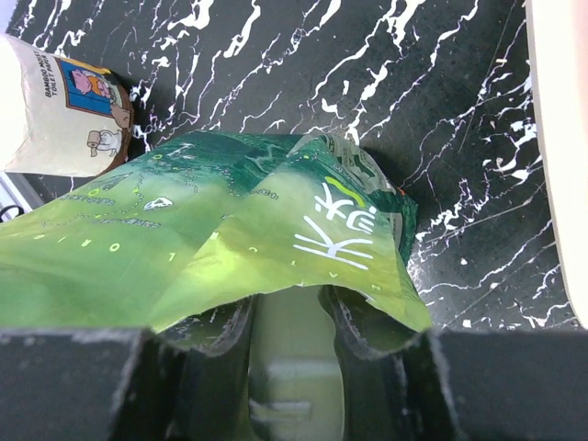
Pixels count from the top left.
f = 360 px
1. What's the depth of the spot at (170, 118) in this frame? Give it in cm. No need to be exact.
36
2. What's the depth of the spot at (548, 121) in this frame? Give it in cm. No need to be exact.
17
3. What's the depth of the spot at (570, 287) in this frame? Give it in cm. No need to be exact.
18
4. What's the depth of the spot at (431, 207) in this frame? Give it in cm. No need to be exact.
28
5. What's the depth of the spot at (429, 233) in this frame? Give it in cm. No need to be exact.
28
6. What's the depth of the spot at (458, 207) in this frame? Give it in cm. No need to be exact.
27
